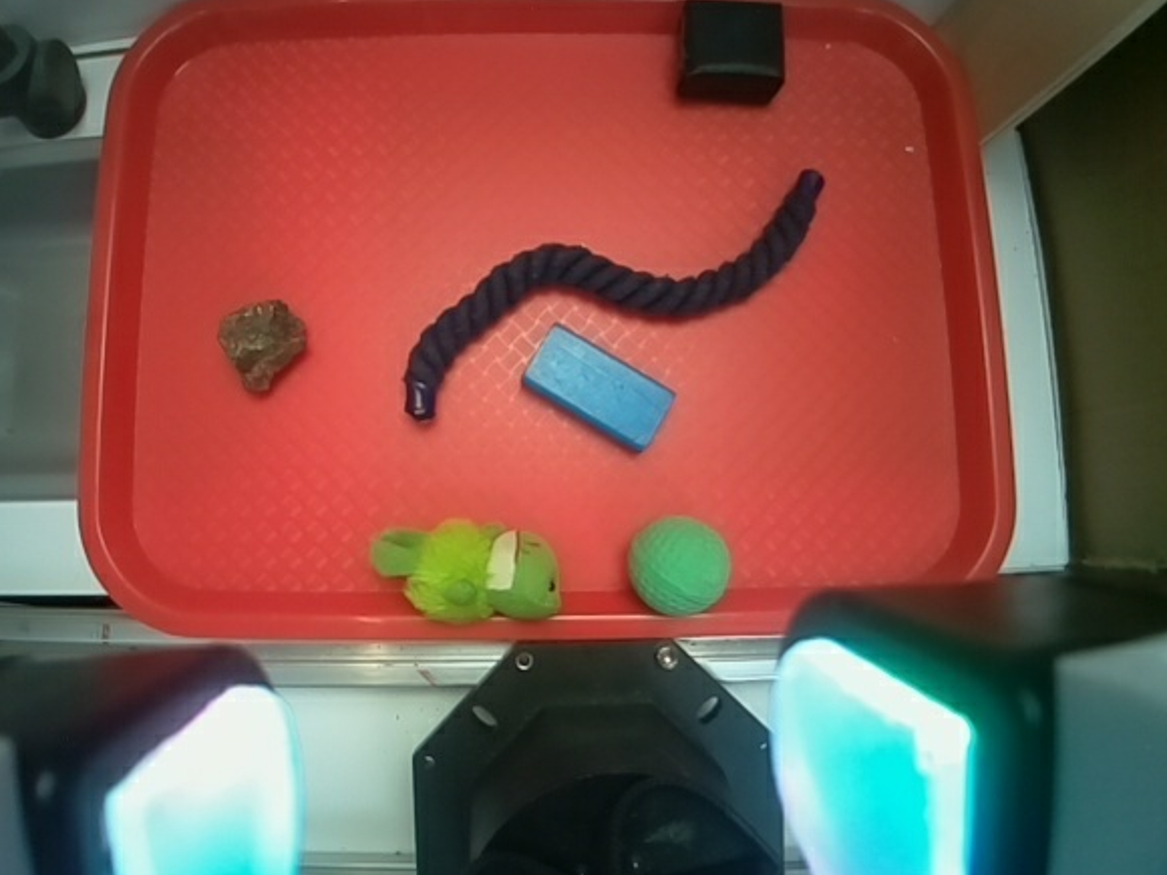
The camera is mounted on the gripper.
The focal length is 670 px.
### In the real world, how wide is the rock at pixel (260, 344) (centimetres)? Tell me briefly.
3.3cm wide.

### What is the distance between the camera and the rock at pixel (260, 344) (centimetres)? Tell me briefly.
26.7cm from the camera.

